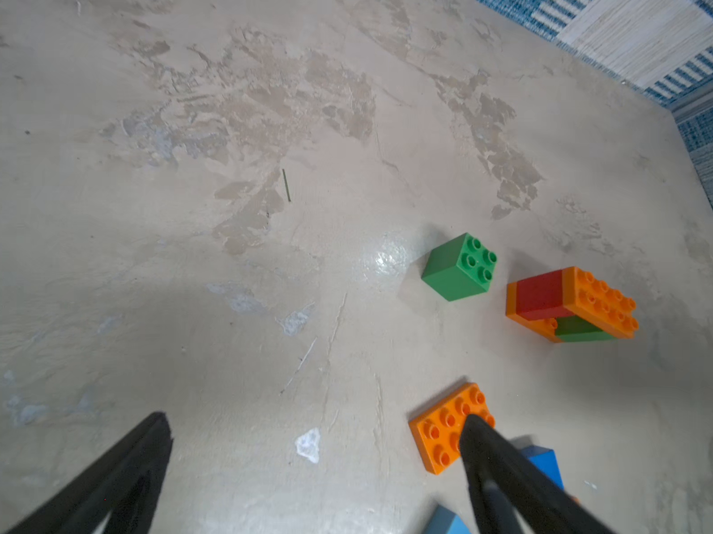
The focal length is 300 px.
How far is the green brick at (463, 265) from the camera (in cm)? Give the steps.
Actual size ≈ 4.8 cm
Edge pixels: (440, 294), (481, 244)
Size in pixels = √((481 - 440)² + (294 - 244)²) = 65 px
Depth = focal length × actual size / size in pixels = 300 × 4.8 / 65 = 22.2 cm
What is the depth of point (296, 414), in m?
0.185
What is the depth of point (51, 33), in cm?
20.4
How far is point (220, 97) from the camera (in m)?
0.236
